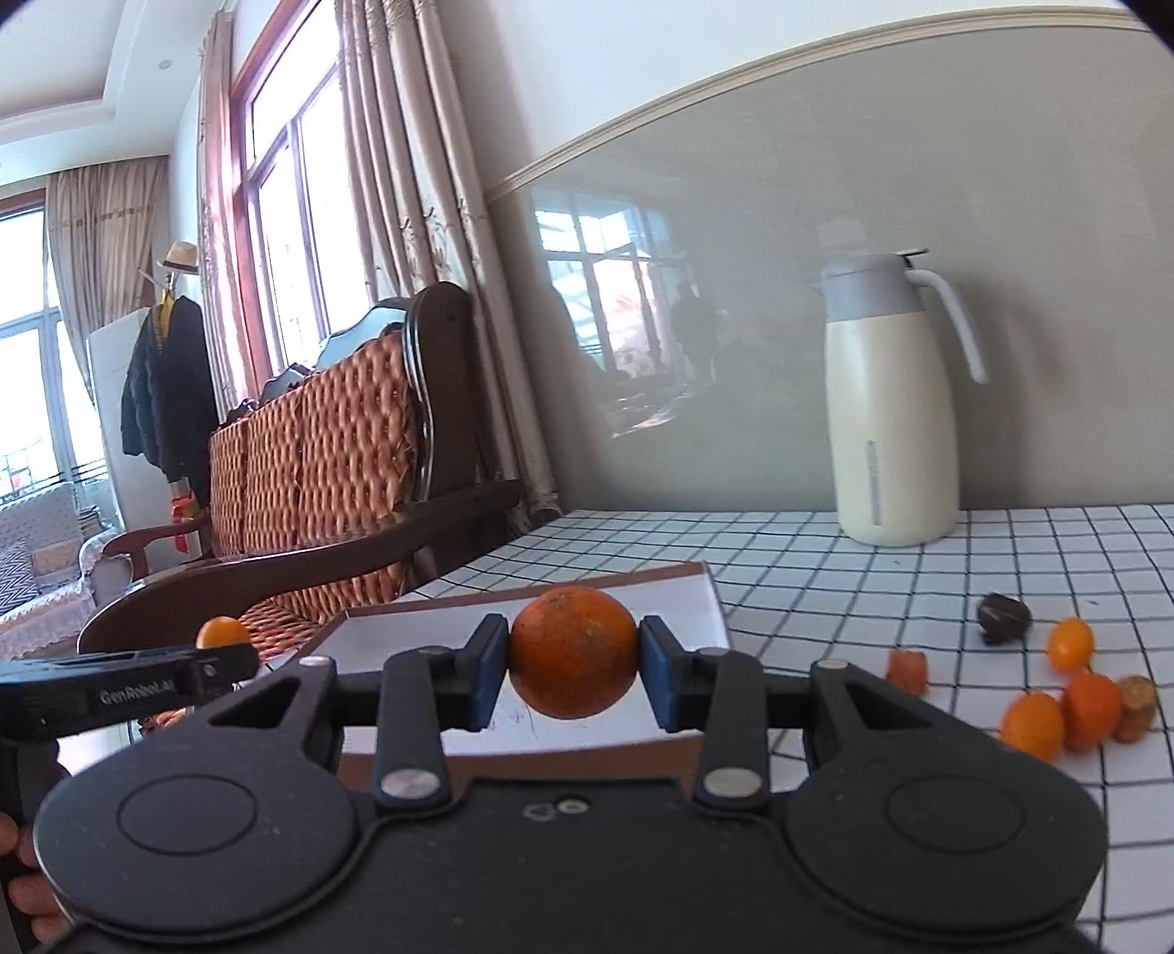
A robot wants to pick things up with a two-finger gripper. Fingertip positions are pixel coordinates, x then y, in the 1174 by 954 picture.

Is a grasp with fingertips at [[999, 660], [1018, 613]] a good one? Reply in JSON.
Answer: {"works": true}

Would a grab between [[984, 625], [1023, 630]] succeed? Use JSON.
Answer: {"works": false, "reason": "too_narrow"}

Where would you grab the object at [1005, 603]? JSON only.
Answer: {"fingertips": [[965, 622], [1041, 633]]}

